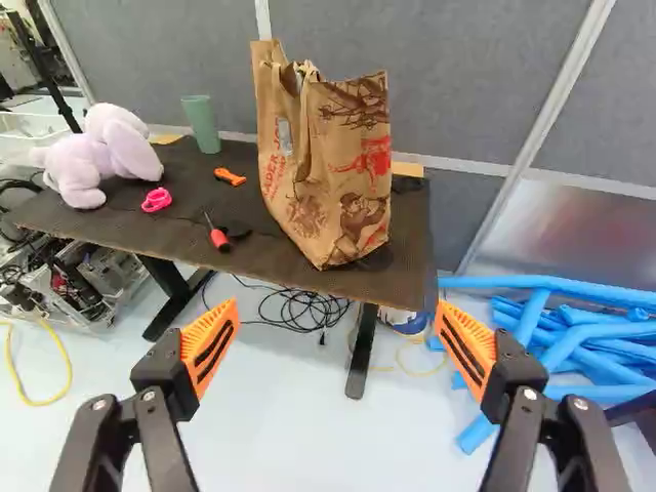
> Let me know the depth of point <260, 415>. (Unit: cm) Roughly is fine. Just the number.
83
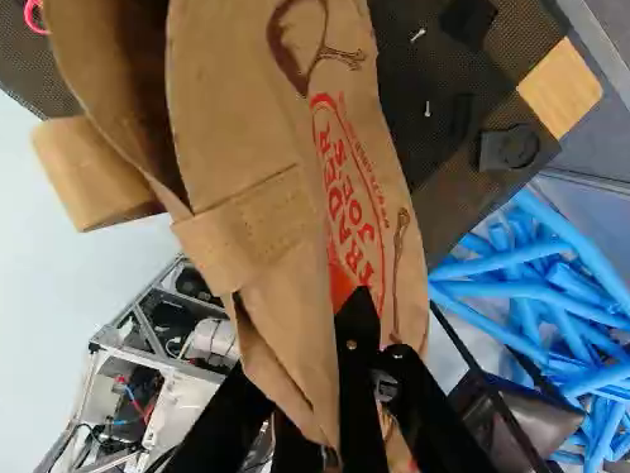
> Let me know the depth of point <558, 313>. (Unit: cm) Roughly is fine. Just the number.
116
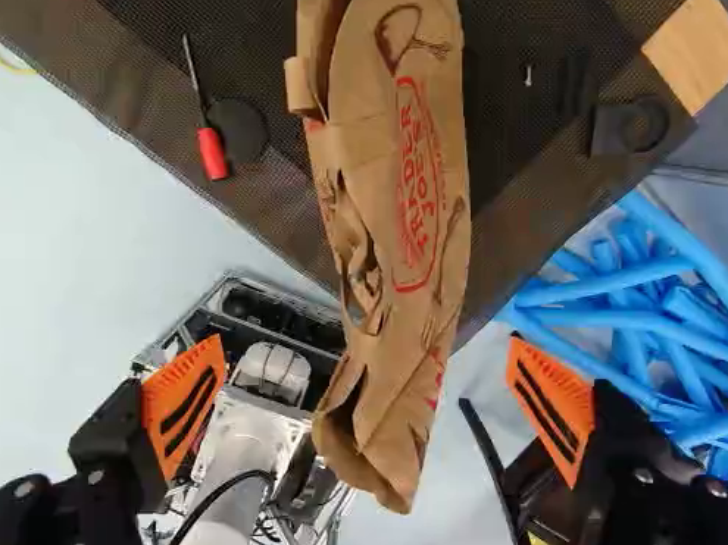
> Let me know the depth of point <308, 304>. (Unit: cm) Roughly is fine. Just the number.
117
